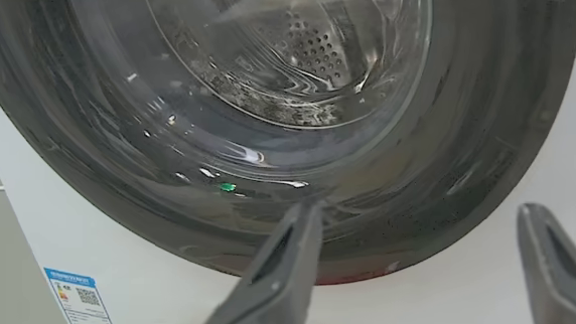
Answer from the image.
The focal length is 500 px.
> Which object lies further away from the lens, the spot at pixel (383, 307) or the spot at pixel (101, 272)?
Farther: the spot at pixel (101, 272)
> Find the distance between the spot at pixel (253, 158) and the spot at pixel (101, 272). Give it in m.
Approximately 0.289 m.
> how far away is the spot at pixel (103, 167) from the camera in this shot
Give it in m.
Roughly 0.523 m.
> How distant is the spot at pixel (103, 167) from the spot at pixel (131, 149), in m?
Best guess: 0.033 m.
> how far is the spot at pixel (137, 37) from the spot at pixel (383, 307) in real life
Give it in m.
That's roughly 0.354 m.
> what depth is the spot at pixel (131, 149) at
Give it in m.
Depth: 0.515 m.
